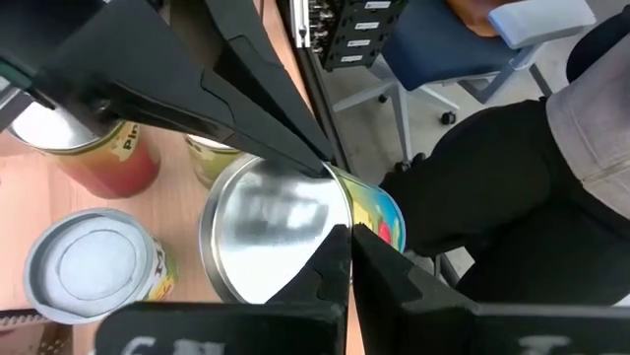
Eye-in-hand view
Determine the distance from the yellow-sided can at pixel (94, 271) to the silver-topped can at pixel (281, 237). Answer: 13.2 cm.
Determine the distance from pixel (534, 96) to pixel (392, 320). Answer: 201.4 cm.
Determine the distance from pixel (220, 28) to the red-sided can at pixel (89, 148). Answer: 15.3 cm.
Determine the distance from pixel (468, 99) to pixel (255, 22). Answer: 165.3 cm.
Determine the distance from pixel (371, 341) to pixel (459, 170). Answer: 58.2 cm.
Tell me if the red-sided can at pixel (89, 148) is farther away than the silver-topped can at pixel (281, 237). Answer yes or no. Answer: Yes.
